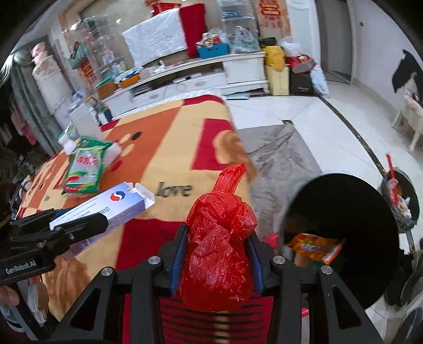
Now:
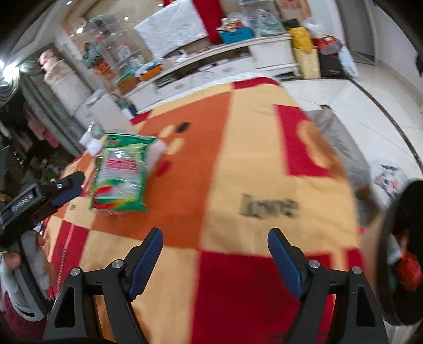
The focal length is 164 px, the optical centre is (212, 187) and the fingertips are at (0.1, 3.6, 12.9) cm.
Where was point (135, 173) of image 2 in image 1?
[96, 167]
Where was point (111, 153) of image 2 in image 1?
[81, 151]
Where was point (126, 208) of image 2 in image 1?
[86, 190]
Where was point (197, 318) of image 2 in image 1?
[117, 265]
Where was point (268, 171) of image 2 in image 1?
[181, 167]
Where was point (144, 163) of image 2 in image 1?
[102, 161]
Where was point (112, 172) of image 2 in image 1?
[80, 166]
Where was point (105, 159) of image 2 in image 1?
[76, 156]
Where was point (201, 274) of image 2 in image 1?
[125, 233]
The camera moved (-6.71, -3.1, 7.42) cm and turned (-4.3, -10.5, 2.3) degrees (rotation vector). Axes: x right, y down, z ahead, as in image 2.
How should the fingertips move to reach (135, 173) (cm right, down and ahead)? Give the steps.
Same point in image 1: (96, 167)
Lens distortion: too large to triangulate
Depth: about 21.3 cm
Right of the camera: about -10.9 cm
Down from the camera: about -2.1 cm
Offset = (right, down, depth) - fingertips = (-10.9, -2.1, 21.3) - (0.1, 3.6, 12.9) = (-11.0, -5.7, 8.4) cm
Is that point where the fingertips would close? no
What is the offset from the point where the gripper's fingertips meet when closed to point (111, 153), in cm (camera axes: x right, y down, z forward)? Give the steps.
Same point in image 1: (81, 151)
Lens distortion: too large to triangulate
Depth: about 21.9 cm
Right of the camera: about -16.2 cm
Down from the camera: about -5.5 cm
Offset = (right, down, depth) - fingertips = (-16.2, -5.5, 21.9) - (0.1, 3.6, 12.9) = (-16.3, -9.1, 9.0) cm
Is that point where the fingertips would close? no
